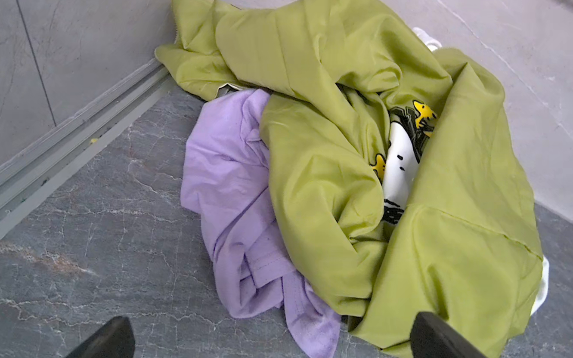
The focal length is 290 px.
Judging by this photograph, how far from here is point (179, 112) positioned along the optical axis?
12.75 inches

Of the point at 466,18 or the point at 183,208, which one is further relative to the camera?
the point at 466,18

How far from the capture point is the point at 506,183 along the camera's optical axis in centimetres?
30.3

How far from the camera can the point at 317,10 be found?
9.06 inches

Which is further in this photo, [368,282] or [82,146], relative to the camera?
[82,146]

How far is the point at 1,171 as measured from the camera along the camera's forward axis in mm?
269

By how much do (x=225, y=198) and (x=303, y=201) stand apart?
0.240ft

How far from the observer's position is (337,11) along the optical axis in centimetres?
24.2

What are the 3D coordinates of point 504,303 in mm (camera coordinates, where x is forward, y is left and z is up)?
(222, -160, -86)

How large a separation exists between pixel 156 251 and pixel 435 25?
435 mm

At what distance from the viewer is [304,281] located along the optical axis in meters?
0.25

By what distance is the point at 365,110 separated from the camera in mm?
276

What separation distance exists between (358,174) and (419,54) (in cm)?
14.0

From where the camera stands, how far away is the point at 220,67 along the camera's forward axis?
321 millimetres

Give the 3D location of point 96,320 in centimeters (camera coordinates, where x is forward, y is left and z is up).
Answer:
(19.4, 13.1, -9.1)

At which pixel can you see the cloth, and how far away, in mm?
[231, 194], 249 mm

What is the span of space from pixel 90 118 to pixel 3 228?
0.564 feet

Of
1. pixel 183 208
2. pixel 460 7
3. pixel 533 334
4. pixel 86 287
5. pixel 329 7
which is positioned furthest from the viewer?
pixel 460 7
